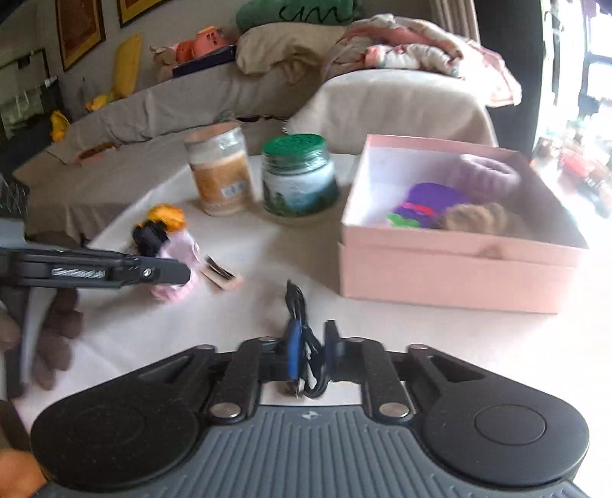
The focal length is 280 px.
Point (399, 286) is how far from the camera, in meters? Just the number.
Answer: 0.196
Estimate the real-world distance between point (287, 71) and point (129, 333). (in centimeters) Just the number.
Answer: 100.0
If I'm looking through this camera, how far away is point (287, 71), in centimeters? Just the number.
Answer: 87.3
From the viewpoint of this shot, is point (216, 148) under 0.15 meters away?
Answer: No
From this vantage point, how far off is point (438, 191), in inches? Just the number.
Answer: 10.5
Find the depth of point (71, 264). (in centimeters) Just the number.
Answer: 12.3
